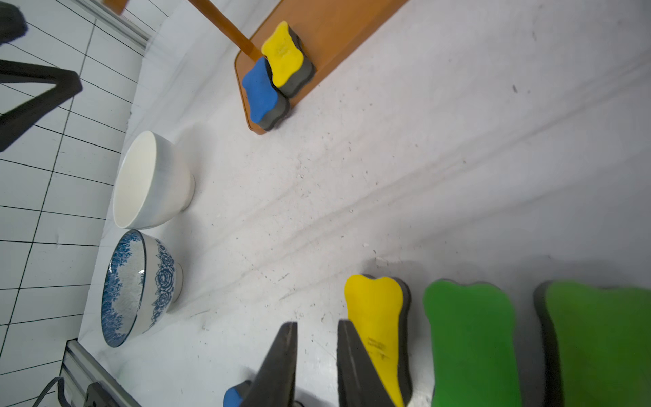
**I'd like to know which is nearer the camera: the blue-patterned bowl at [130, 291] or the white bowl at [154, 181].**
white bowl

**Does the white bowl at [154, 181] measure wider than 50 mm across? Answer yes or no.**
yes

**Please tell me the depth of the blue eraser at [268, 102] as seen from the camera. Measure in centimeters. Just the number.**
22.1

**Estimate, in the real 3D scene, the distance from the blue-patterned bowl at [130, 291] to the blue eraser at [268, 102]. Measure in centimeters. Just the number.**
29.8

